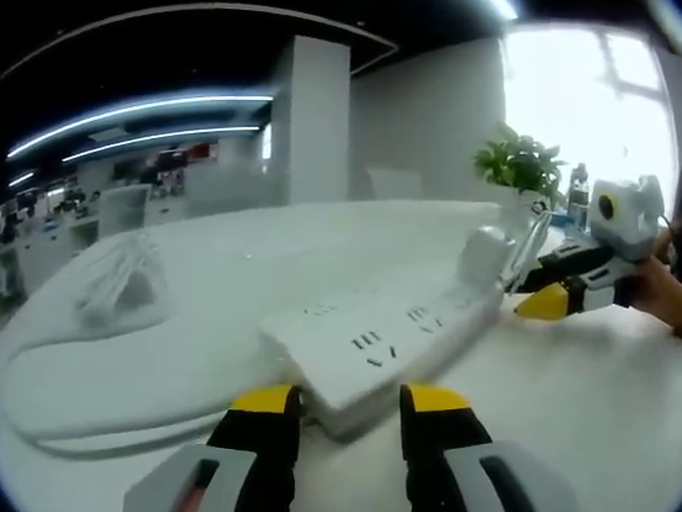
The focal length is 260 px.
Work out how far the charger at (482, 253) is from the camera's viewpoint. Reply in plain English. From where the picture was taken, the charger at (482, 253) is about 18.3 centimeters away.
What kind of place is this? It looks like an indoor office with desks and long ceiling lights.
Quick one: depth of the power strip at (370, 344)? Reply in plain English. The estimated depth of the power strip at (370, 344) from the camera is 12.1 centimeters.
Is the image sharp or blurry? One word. Blurry
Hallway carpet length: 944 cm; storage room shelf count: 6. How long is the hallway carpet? The hallway carpet is 944 cm long.
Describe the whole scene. A gripper with yellow-tipped fingers is close to a white power strip lying on a white surface. A second yellow-tipped gripper is on the right, near a white block at the far end of the strip. Behind them are a green plant, a bright window and an office area.
